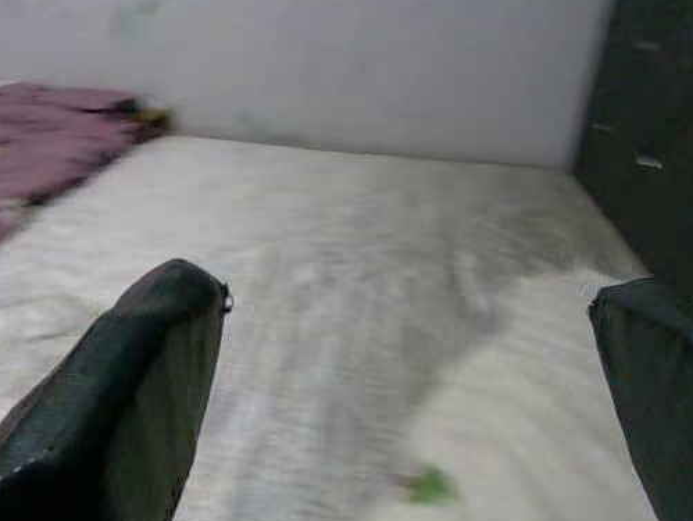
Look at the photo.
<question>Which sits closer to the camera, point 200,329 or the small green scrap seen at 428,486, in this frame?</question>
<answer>Looks like point 200,329.</answer>
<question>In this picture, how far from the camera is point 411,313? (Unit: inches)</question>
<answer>That's 31.9 in.</answer>
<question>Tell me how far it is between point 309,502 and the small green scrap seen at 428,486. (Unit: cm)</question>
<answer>I get 17.0 cm.</answer>
